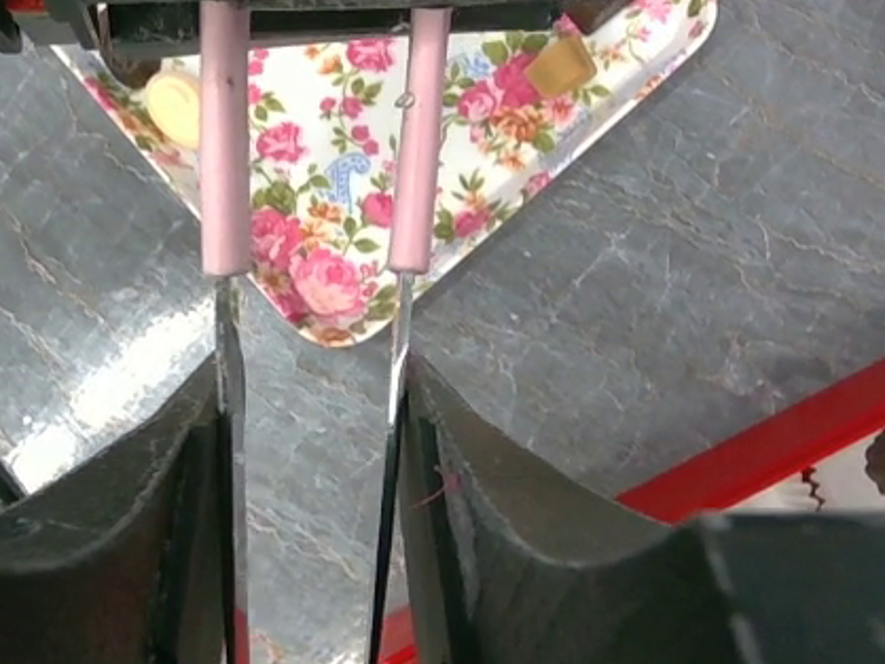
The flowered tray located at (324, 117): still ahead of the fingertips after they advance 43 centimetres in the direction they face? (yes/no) no
